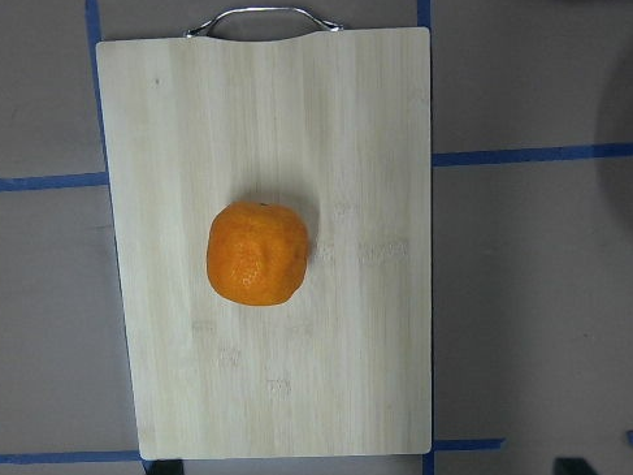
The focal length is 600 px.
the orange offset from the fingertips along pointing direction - 0.242 metres
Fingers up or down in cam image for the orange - Up
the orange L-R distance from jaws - 0.052 metres to the left
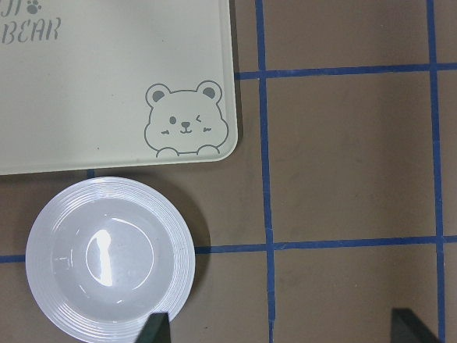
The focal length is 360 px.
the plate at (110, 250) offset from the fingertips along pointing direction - 0.336 metres
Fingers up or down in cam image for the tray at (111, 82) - Up
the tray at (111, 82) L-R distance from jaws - 0.204 metres to the left
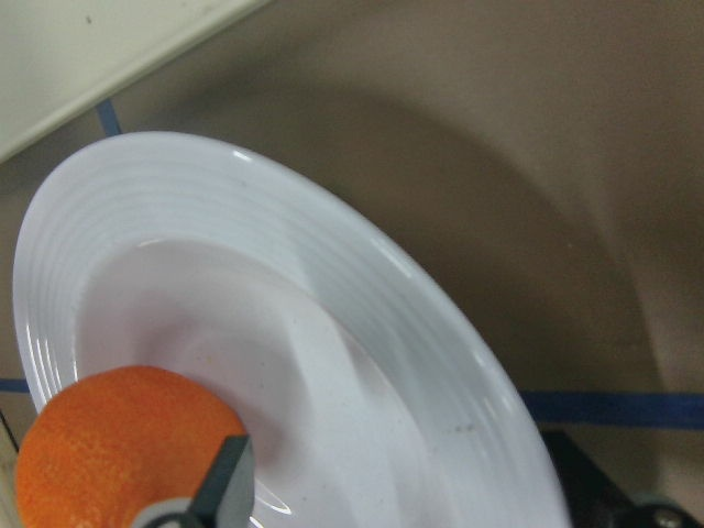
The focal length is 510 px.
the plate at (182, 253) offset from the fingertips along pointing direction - 0.010 metres
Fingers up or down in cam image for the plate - Up
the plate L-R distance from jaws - 0.067 metres to the left
